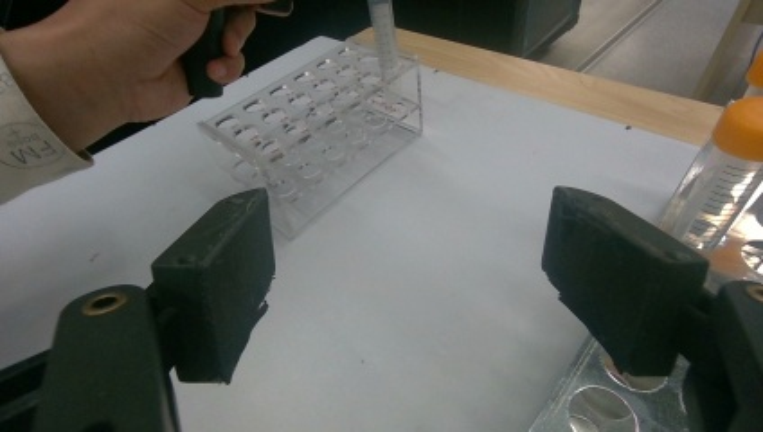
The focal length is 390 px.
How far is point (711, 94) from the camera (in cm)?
133.3
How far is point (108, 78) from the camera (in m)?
0.203
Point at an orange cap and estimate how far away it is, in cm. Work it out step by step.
Position in the image: (738, 134)
Edge pixels: (737, 101), (737, 157)
Apparent size = 157 - 101 = 56 px
Physical size ≈ 1.8 cm
Distance from the camera = focal length * physical size / apparent size = 390 * 1.8 / 56 = 12.5 cm
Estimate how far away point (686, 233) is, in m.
0.157
